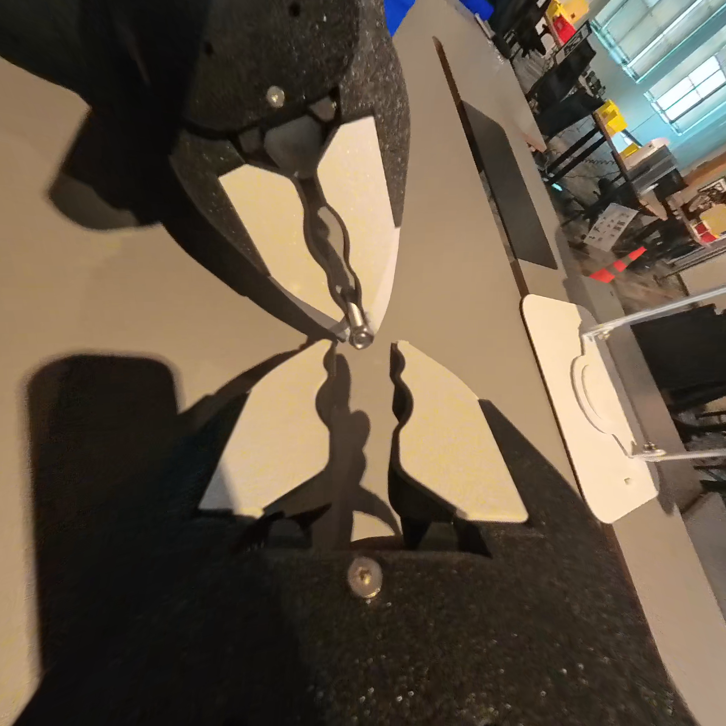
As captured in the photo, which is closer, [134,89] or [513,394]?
[134,89]

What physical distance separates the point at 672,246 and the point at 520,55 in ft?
11.297

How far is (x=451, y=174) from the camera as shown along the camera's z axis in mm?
336

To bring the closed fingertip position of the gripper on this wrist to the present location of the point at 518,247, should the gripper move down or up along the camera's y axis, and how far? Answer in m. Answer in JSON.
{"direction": "up", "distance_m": 0.126}

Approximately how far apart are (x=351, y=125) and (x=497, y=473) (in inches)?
5.03

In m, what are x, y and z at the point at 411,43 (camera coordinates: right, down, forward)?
(0.063, -0.415, 0.395)

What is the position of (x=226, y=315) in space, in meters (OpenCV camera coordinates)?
(-0.072, -0.025, 0.161)

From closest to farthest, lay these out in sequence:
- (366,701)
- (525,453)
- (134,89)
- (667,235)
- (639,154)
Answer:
(366,701)
(525,453)
(134,89)
(639,154)
(667,235)

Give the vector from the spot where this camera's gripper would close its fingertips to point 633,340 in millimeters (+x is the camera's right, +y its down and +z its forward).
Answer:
(1572, -122, 1626)

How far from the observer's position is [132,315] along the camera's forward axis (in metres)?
0.139

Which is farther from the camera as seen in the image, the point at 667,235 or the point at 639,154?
the point at 667,235

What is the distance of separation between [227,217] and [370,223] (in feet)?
0.194

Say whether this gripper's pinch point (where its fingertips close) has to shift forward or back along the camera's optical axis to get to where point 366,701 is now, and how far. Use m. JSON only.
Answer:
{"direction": "back", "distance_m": 0.106}

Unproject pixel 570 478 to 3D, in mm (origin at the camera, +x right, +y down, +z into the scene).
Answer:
(182, 101, 266)

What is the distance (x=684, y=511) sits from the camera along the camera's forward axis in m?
1.371

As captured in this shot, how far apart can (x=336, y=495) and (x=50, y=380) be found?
131 mm

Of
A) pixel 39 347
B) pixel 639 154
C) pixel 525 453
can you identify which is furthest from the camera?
pixel 639 154

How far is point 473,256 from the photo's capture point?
304mm

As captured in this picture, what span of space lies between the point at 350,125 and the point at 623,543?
1.254 ft

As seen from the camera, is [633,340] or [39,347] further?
[633,340]

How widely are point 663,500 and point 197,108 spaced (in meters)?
0.515

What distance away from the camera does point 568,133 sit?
4927mm

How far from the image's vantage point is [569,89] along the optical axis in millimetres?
3314

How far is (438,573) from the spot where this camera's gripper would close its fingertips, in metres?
0.105

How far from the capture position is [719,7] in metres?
4.395

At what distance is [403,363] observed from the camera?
0.351ft

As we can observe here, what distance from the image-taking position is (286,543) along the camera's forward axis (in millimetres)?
56
